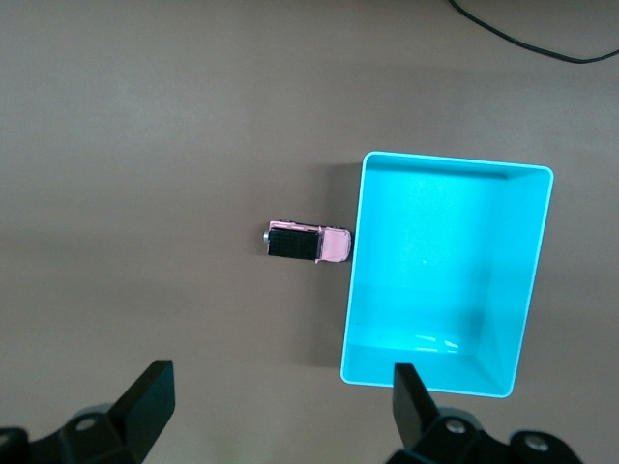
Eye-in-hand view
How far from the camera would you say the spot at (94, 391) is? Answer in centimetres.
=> 62cm
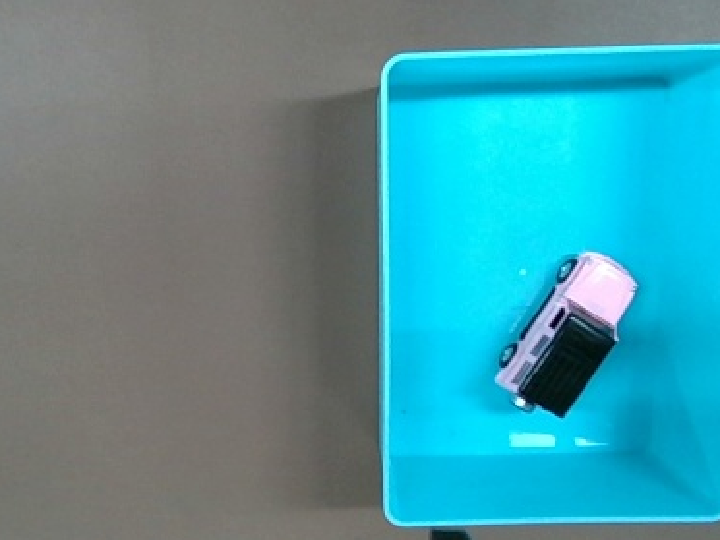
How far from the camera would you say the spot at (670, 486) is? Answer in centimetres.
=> 56cm
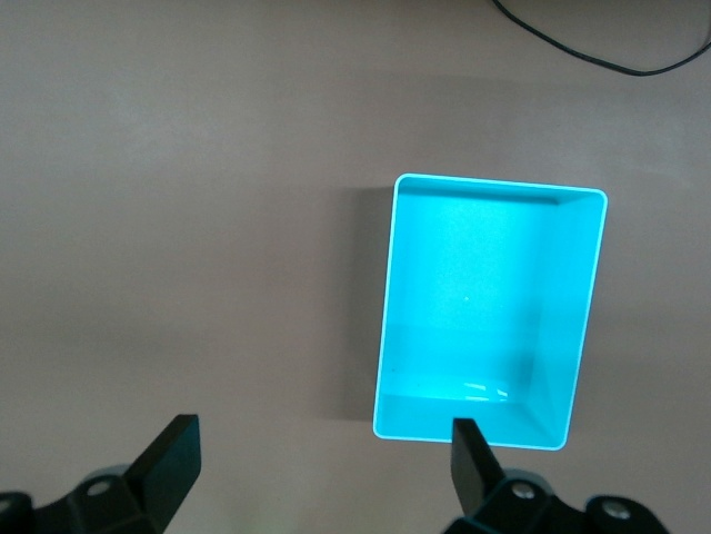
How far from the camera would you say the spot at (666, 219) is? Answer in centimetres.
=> 55cm
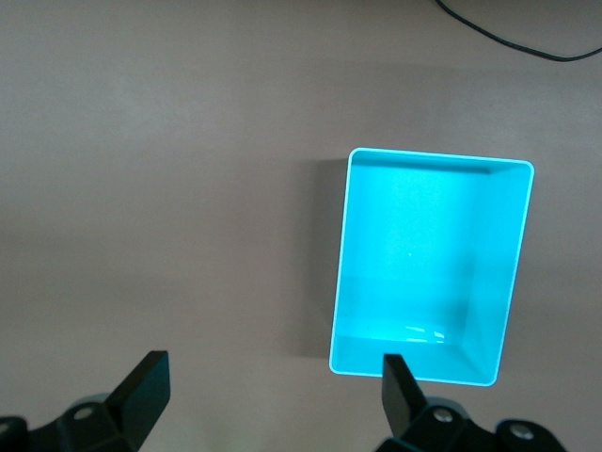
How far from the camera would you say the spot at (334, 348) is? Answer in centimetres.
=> 53cm
